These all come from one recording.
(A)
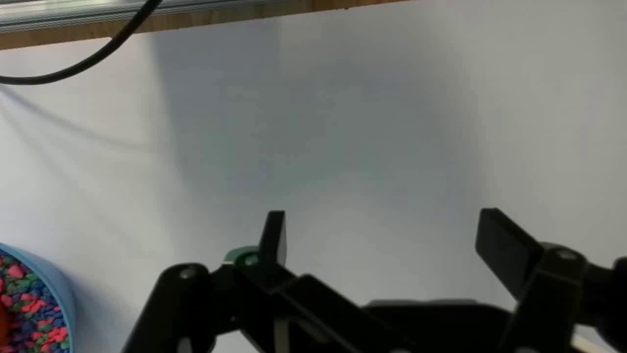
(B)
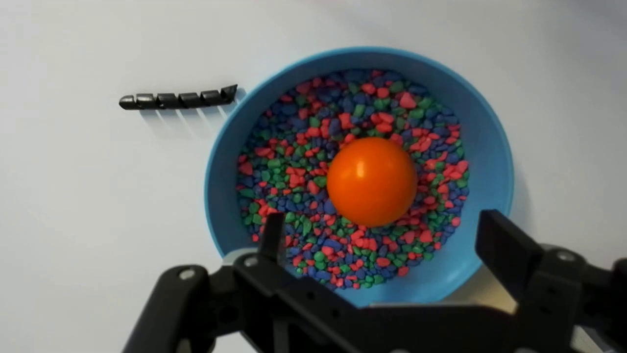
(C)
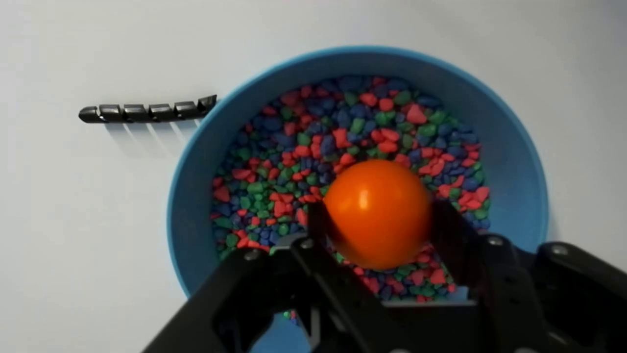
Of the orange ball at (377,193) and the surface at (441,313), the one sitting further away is the orange ball at (377,193).
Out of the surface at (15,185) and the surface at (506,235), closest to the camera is the surface at (506,235).
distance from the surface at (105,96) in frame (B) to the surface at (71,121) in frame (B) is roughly 3.3 centimetres
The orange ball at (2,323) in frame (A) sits 26.2 centimetres from the camera.
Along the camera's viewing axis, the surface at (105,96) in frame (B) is 24.6 centimetres out.
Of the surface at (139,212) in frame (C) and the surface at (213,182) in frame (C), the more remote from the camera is the surface at (139,212) in frame (C).
